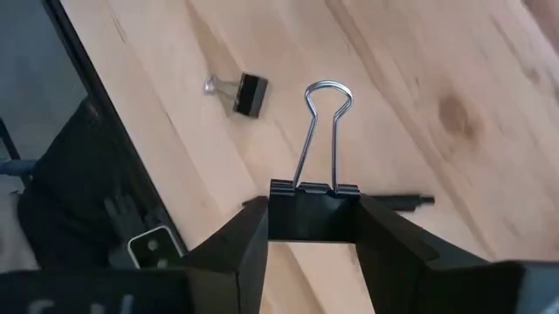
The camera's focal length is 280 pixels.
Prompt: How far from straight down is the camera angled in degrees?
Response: Around 19°.

